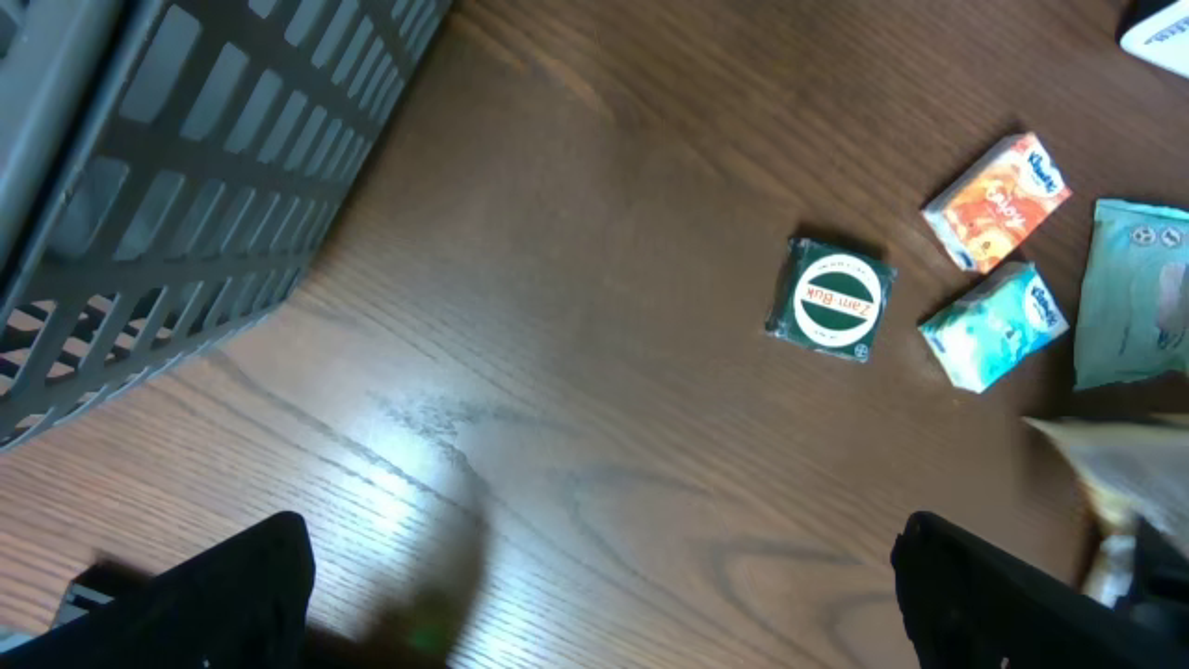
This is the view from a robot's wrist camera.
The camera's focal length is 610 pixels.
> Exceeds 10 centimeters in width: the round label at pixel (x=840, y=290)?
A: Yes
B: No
B
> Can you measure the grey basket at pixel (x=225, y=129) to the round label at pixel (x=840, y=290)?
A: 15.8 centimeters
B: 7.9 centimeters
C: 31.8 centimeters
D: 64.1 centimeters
C
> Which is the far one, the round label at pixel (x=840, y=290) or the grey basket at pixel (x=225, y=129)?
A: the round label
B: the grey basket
A
